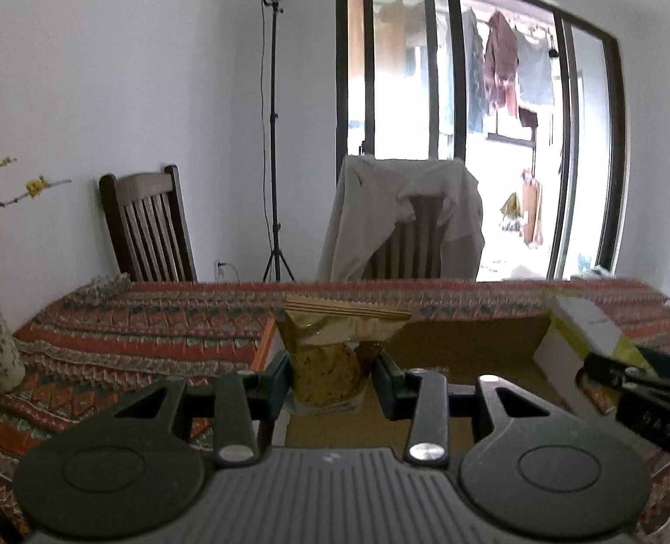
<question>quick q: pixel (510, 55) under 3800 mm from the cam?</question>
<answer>Yep.</answer>
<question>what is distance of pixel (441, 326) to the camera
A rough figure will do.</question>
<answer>326 mm.</answer>
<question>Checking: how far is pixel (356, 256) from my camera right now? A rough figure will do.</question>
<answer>1126 mm.</answer>
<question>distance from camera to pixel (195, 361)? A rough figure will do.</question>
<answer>357 mm.</answer>
